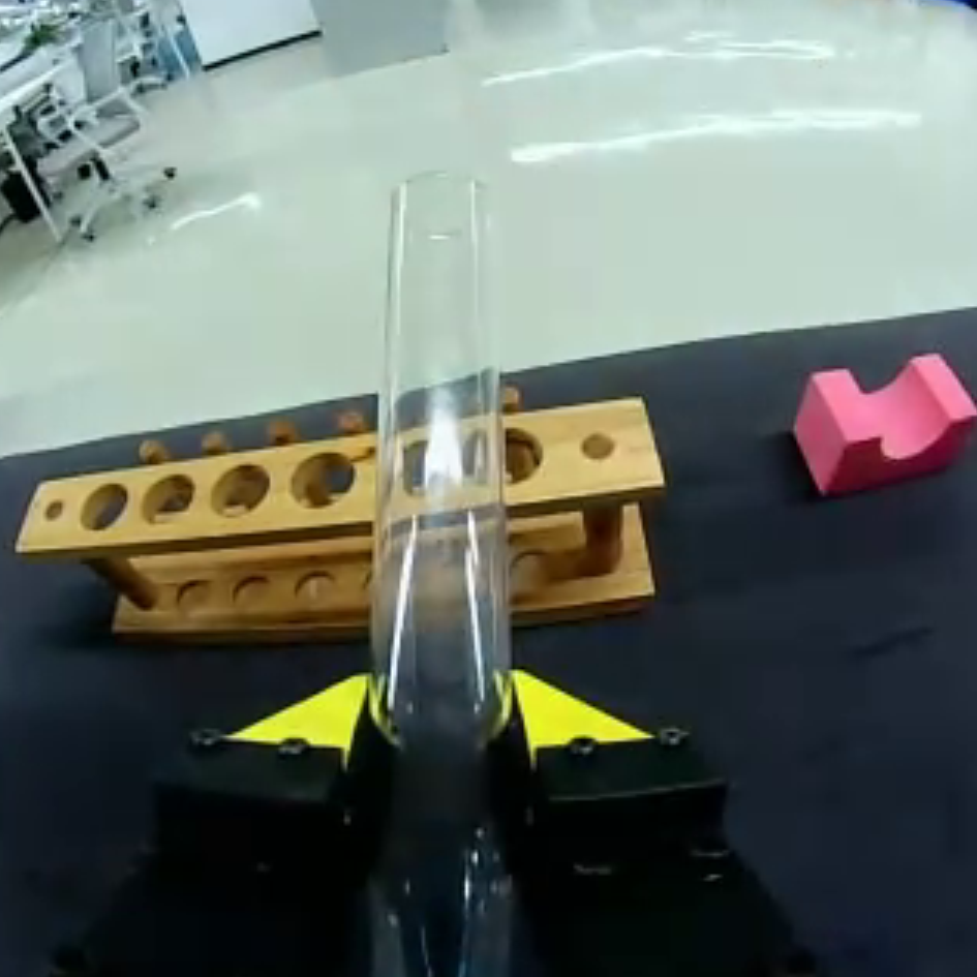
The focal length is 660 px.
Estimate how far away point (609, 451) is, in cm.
19.8
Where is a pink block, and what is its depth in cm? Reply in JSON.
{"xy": [904, 432], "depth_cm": 24.6}
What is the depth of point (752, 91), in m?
2.395
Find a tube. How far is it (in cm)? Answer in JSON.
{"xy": [441, 897], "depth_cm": 7.9}
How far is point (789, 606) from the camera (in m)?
0.231
